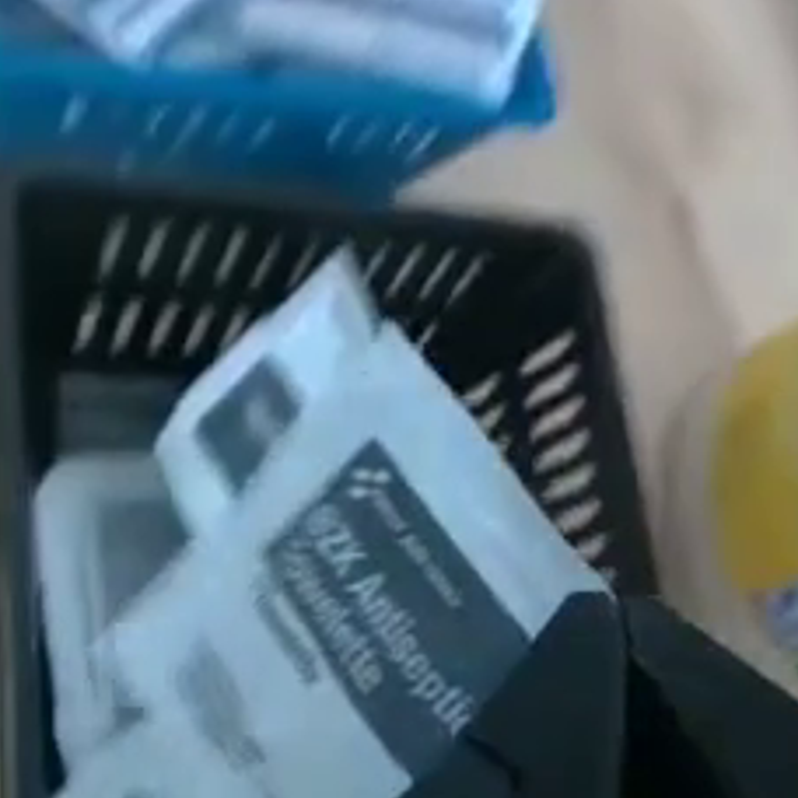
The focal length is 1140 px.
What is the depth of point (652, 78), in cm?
33.7
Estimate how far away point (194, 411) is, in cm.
19.0
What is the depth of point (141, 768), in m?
0.175
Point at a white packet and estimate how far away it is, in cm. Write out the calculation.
Position in the image: (302, 348)
Endpoints: (171, 492), (360, 275)
Size in the image = sqrt((360 - 171)^2 + (492 - 275)^2) = 288 px
True size ≈ 5.3 cm
Depth = focal length * true size / size in the image = 1140 * 5.3 / 288 = 21.0 cm
